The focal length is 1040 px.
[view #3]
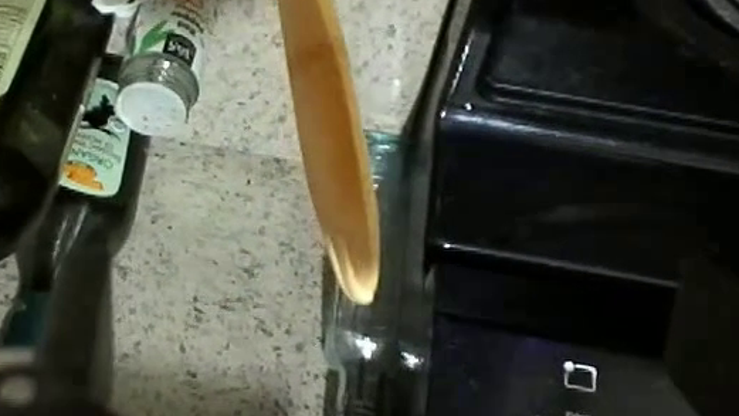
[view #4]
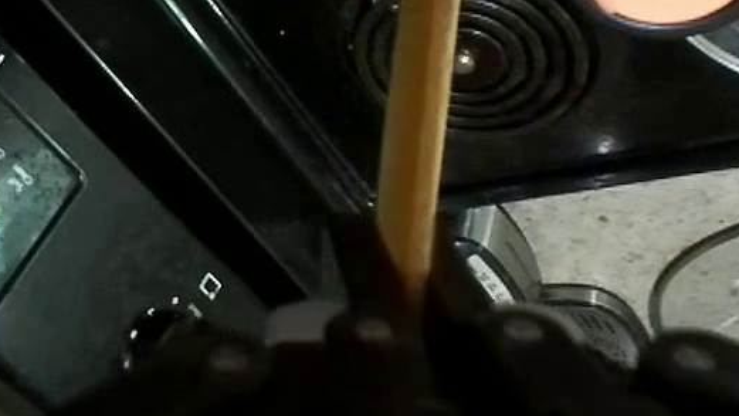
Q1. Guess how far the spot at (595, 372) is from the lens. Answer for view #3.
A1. Approx. 503 mm

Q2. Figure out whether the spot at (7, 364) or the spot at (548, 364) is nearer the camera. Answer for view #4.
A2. The spot at (548, 364)

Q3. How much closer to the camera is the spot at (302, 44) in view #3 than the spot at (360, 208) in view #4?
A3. 585 mm

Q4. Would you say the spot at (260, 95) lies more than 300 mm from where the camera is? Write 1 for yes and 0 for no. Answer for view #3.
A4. 1

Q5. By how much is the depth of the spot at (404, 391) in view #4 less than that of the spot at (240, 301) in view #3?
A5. 534 mm

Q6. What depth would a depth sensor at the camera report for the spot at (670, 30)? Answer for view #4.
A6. Approx. 459 mm

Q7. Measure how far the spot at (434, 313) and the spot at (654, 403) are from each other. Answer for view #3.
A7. Approx. 103 mm

